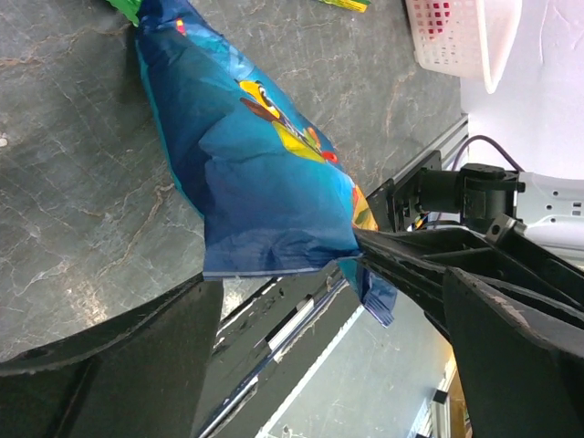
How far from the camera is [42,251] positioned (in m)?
0.206

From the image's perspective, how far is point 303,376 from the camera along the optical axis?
1.280 ft

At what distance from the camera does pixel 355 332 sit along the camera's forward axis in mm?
472

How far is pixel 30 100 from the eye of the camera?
195 millimetres

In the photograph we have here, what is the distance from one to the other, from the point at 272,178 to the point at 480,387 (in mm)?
108

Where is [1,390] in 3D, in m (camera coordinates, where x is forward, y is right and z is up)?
(0.052, -0.035, -0.021)

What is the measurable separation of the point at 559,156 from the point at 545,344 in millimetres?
802

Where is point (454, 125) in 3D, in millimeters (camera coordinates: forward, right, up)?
(715, 307, 177)

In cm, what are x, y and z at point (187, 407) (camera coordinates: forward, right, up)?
(11.1, -2.8, -5.2)

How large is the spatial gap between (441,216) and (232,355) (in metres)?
0.483

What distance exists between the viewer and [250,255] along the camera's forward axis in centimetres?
15.6

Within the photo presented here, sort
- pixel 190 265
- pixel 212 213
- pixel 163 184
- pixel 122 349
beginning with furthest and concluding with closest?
pixel 190 265
pixel 163 184
pixel 212 213
pixel 122 349

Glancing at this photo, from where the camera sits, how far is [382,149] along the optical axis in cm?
48.8

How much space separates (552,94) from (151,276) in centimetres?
74.8

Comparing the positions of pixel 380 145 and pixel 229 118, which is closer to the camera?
pixel 229 118

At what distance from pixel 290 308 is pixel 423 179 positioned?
1.008ft

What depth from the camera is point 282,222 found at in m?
0.162

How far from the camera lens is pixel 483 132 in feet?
2.545

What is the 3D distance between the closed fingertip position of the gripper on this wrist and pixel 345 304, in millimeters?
309

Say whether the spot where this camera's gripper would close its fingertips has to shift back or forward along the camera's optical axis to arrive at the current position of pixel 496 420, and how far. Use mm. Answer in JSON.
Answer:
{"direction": "back", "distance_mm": 62}

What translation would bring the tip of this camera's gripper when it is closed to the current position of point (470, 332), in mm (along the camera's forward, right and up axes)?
(-45, 35, -12)

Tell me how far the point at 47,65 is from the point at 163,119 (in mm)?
65

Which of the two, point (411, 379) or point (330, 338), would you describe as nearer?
point (330, 338)

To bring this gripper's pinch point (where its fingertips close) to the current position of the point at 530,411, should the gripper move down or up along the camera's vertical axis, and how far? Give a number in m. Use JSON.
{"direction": "down", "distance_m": 0.018}

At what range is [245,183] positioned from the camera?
0.164 m

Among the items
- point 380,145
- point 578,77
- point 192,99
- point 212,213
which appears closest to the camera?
point 212,213

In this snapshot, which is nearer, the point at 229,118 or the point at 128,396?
the point at 128,396
